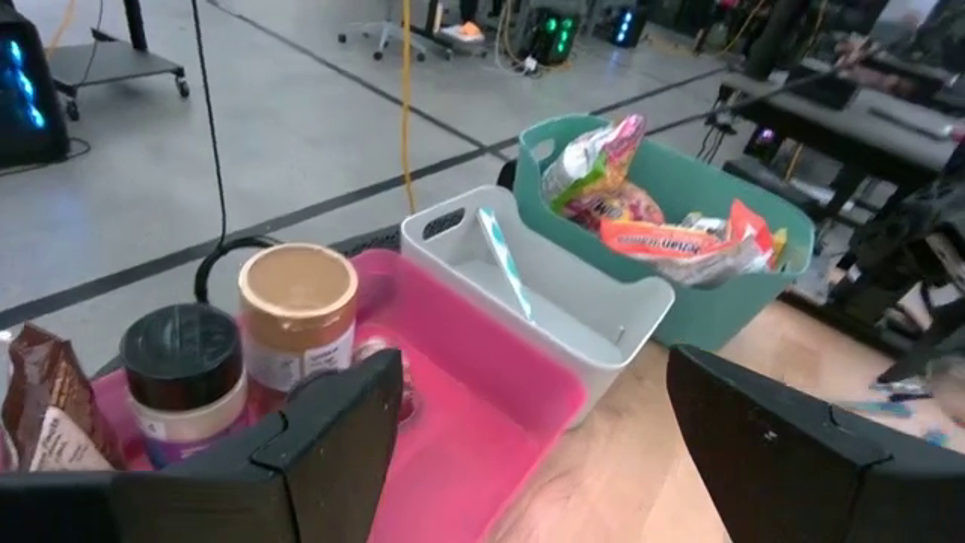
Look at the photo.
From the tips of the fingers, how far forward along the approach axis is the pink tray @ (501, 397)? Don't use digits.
eight inches

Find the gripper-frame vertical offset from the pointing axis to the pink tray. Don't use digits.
down by six inches

